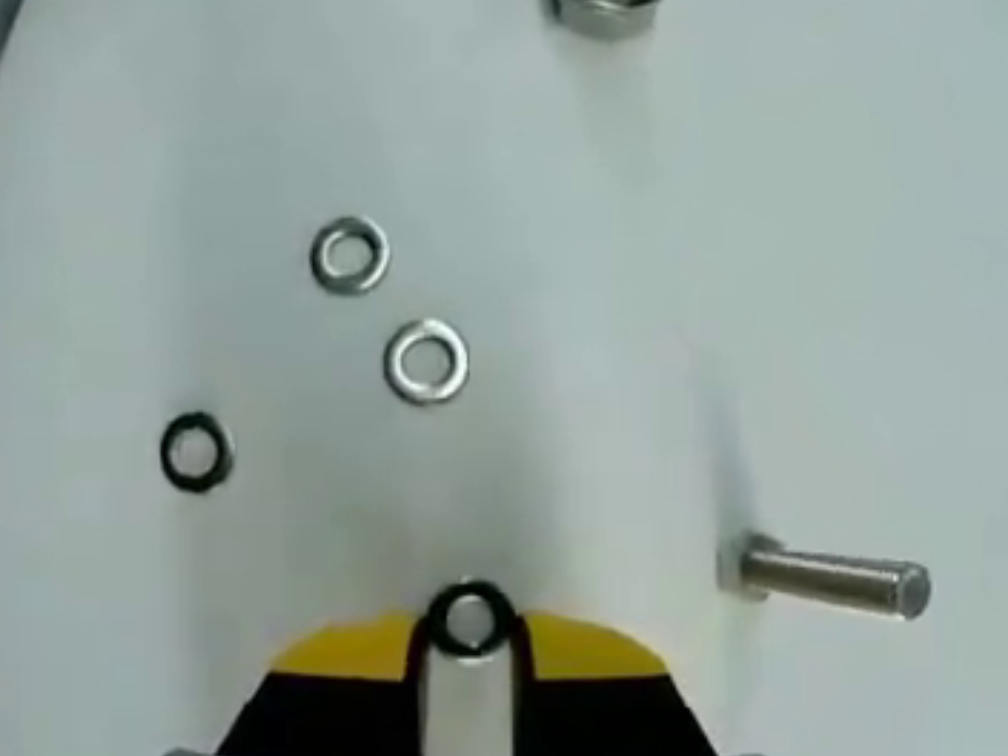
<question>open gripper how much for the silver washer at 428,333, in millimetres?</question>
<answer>Approximately 18 millimetres.</answer>
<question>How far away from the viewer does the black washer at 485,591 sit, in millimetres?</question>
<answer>Approximately 123 millimetres.</answer>
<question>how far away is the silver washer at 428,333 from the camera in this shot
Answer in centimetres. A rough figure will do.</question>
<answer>Approximately 14 centimetres.</answer>
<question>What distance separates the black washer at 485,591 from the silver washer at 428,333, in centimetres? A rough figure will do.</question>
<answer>Approximately 6 centimetres.</answer>
